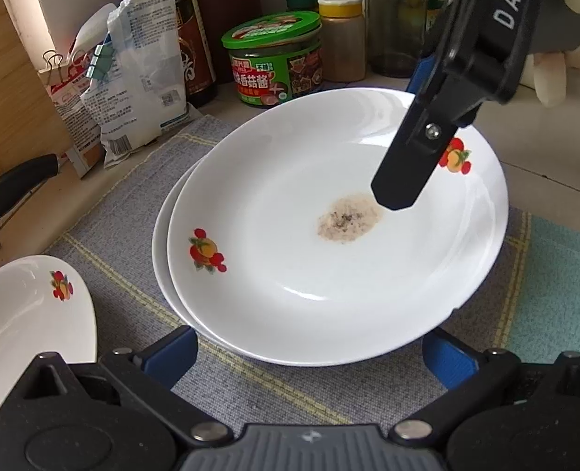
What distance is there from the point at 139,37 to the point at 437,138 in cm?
30.0

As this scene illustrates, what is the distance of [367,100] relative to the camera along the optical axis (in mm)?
210

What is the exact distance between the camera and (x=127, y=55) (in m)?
0.272

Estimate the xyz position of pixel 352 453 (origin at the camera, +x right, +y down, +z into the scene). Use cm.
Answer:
(1.0, 3.8, 5.2)

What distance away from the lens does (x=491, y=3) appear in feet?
0.209

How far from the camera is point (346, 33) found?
12.81 inches

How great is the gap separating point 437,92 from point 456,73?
20 millimetres

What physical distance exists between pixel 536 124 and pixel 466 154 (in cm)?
22.3

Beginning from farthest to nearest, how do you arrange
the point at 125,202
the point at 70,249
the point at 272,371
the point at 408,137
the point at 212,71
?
the point at 212,71 → the point at 125,202 → the point at 70,249 → the point at 272,371 → the point at 408,137

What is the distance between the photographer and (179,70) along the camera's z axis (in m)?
0.307

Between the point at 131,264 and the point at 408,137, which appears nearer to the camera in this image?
the point at 408,137

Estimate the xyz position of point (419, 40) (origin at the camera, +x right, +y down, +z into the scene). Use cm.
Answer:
(14.8, -23.2, 34.2)

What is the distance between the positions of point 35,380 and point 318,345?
0.102 metres

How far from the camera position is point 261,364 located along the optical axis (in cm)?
16.7

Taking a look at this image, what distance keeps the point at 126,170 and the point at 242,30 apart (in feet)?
0.612

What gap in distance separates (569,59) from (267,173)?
0.187 meters

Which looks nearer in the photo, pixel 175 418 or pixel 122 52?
pixel 175 418

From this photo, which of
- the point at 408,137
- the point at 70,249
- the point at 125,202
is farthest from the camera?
the point at 125,202

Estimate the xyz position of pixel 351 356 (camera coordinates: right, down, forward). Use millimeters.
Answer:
(22, 43, 118)

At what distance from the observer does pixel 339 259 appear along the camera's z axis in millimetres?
174

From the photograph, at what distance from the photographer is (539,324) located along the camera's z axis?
0.153 meters

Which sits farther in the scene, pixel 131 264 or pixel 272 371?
pixel 131 264

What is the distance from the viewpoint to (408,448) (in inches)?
2.06
